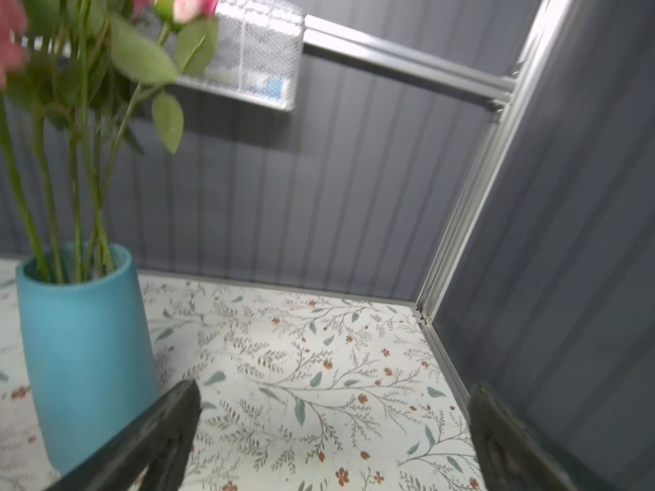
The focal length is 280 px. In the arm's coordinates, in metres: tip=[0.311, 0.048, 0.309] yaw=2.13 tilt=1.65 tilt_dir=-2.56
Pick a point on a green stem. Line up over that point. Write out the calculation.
Green stem: pixel (74, 137)
Going straight down, the gripper lands: below the picture
Gap right in the picture ≈ -0.229 m
Gap up in the picture ≈ 0.167 m
Picture right, in the arm's axes = (cos(yaw), sin(yaw)) = (cos(2.13), sin(2.13)) = (-0.531, 0.848)
Picture up, in the arm's axes = (-sin(yaw), cos(yaw)) = (-0.848, -0.531)
Move = gap right × picture right + gap up × picture up = -0.229 × (-0.531, 0.848) + 0.167 × (-0.848, -0.531) = (-0.020, -0.283) m
Goal = tip + move = (0.311, 0.048) + (-0.020, -0.283) = (0.291, -0.235) m
Distance to move = √((-0.020)² + (-0.283)²) = 0.284 m
Already lined up (within 0.02 m)? 0.284 ≥ 0.02, so no
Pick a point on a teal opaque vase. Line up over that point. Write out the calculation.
Teal opaque vase: pixel (88, 346)
Going straight down, the gripper lands: below the picture
Gap right in the picture ≈ -0.182 m
Gap up in the picture ≈ 0.101 m
Picture right, in the arm's axes = (cos(yaw), sin(yaw)) = (cos(2.13), sin(2.13)) = (-0.531, 0.848)
Picture up, in the arm's axes = (-sin(yaw), cos(yaw)) = (-0.848, -0.531)
Move = gap right × picture right + gap up × picture up = -0.182 × (-0.531, 0.848) + 0.101 × (-0.848, -0.531) = (0.011, -0.208) m
Goal = tip + move = (0.311, 0.048) + (0.011, -0.208) = (0.322, -0.160) m
Distance to move = √(0.011² + (-0.208)²) = 0.208 m
Already lined up (within 0.02 m)? 0.208 ≥ 0.02, so no
